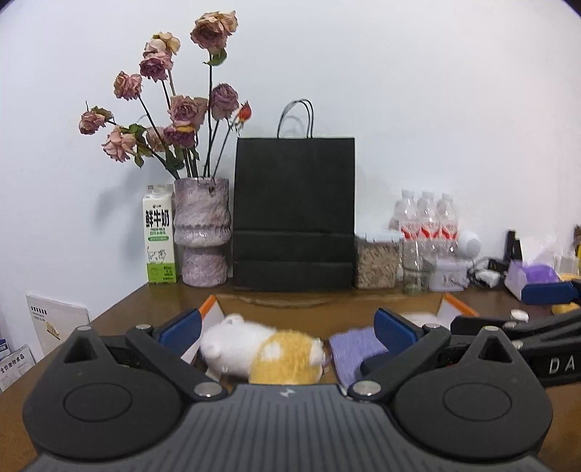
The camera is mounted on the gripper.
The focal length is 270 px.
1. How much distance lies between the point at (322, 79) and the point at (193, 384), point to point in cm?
71.6 cm
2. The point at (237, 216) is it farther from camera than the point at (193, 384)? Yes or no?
Yes
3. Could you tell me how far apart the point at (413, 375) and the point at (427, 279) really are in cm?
55.6 cm
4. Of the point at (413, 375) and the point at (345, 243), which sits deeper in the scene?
The point at (345, 243)
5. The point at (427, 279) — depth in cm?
54.8 cm
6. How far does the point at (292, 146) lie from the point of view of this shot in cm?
53.8 cm
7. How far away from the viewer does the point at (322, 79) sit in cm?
60.0 cm
